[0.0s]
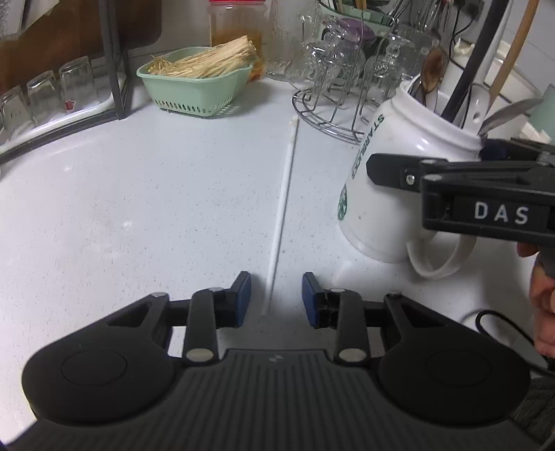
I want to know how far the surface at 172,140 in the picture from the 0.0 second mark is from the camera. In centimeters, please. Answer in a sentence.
The estimated depth of the surface at 172,140 in the picture from the 0.0 second mark from the camera is 26.8 centimeters.
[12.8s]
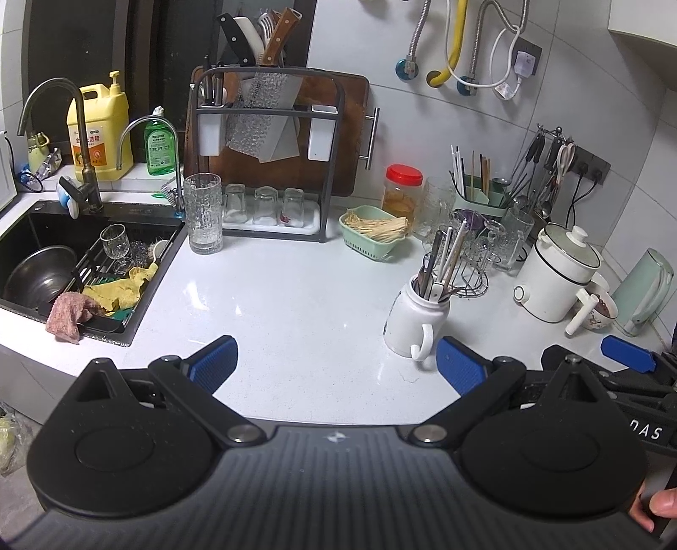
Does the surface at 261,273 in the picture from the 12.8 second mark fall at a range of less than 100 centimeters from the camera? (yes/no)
Yes.
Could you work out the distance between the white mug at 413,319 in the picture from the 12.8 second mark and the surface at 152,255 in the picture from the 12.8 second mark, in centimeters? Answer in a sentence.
Taking depth into account, the white mug at 413,319 in the picture from the 12.8 second mark and the surface at 152,255 in the picture from the 12.8 second mark are 61.4 centimeters apart.
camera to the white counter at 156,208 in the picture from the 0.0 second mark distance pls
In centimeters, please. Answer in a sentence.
Relative to the camera, the white counter at 156,208 in the picture from the 0.0 second mark sits at a depth of 20.8 centimeters.
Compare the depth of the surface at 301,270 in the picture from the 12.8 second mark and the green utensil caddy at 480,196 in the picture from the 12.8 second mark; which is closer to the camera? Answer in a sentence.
From the camera's viewpoint, the closer of the surface at 301,270 in the picture from the 12.8 second mark and the green utensil caddy at 480,196 in the picture from the 12.8 second mark is the surface at 301,270 in the picture from the 12.8 second mark.
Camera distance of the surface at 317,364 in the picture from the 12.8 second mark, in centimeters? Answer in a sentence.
Along the camera's viewing axis, the surface at 317,364 in the picture from the 12.8 second mark is 47.7 centimeters out.
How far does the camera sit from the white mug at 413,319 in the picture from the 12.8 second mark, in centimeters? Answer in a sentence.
The distance from the camera to the white mug at 413,319 in the picture from the 12.8 second mark is 46.1 centimeters.
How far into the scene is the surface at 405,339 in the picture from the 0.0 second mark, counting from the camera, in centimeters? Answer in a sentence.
Measured from the camera, the surface at 405,339 in the picture from the 0.0 second mark is 6.3 centimeters away.
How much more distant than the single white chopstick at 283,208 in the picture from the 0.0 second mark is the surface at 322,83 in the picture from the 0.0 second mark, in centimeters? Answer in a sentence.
From the camera, the surface at 322,83 in the picture from the 0.0 second mark is more distant than the single white chopstick at 283,208 in the picture from the 0.0 second mark by 9.8 centimeters.
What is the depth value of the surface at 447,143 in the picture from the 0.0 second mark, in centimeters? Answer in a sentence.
The distance from the camera to the surface at 447,143 in the picture from the 0.0 second mark comes out to 11.4 centimeters.
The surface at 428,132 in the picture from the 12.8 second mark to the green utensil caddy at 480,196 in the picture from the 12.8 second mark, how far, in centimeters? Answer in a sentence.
The actual distance between the surface at 428,132 in the picture from the 12.8 second mark and the green utensil caddy at 480,196 in the picture from the 12.8 second mark is close to 21.6 centimeters.
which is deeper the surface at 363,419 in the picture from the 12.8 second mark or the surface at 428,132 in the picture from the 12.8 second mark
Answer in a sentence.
Of the surface at 363,419 in the picture from the 12.8 second mark and the surface at 428,132 in the picture from the 12.8 second mark, the more distant from the viewpoint is the surface at 428,132 in the picture from the 12.8 second mark.
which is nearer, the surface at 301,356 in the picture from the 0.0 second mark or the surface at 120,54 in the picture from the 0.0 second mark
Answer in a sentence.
Of the surface at 301,356 in the picture from the 0.0 second mark and the surface at 120,54 in the picture from the 0.0 second mark, the lower depth value goes to the surface at 301,356 in the picture from the 0.0 second mark.
